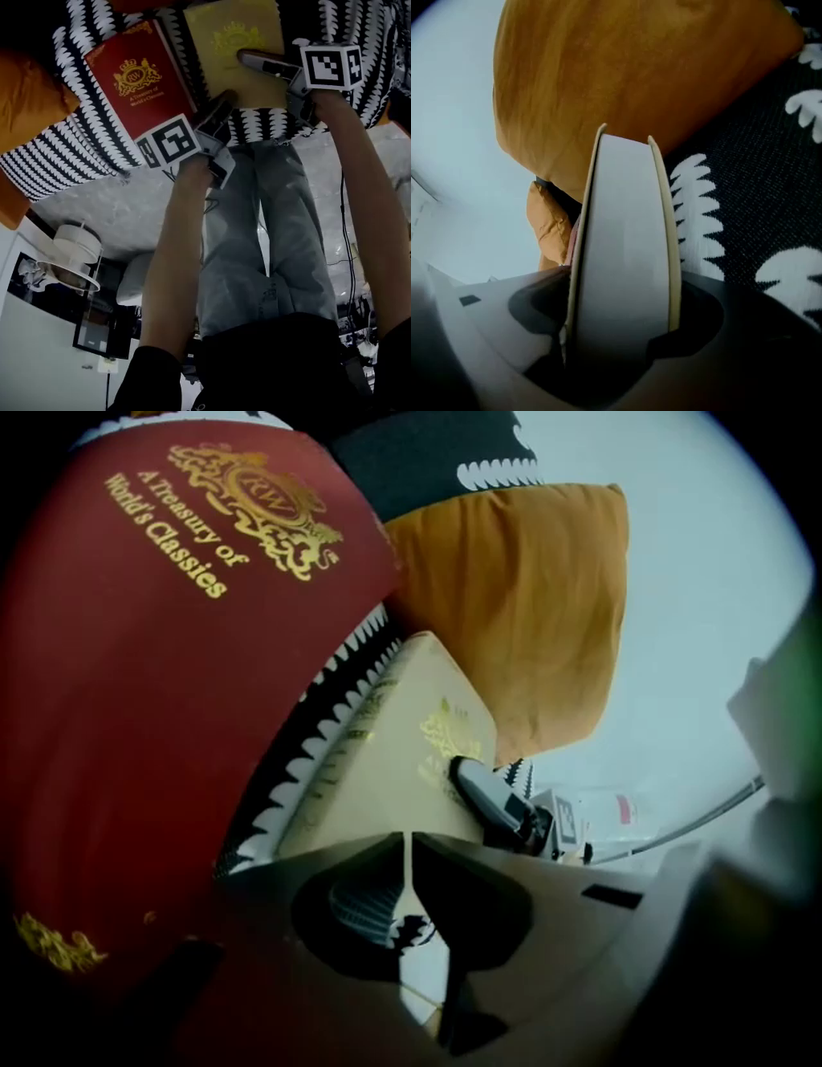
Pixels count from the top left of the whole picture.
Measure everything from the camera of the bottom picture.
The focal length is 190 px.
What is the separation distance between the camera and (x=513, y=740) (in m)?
0.325

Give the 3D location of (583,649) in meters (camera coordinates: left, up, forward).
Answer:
(-0.228, 0.119, 0.192)

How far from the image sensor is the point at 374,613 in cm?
17.1

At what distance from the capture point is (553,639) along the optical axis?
18.9 cm

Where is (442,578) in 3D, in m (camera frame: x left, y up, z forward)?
(-0.030, 0.154, 0.153)

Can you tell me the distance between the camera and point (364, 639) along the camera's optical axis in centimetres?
15.6

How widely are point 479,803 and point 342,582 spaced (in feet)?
0.570

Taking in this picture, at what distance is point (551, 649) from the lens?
0.198 metres

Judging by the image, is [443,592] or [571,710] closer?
[443,592]

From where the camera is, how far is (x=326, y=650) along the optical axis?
0.066 meters

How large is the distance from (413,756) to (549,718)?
0.285 m

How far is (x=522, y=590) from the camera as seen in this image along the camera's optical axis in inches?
5.98

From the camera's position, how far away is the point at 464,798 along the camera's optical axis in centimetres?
15.5

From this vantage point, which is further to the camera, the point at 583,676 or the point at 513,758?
the point at 513,758

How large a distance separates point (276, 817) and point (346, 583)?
12.0 cm

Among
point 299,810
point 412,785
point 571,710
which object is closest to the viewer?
point 299,810
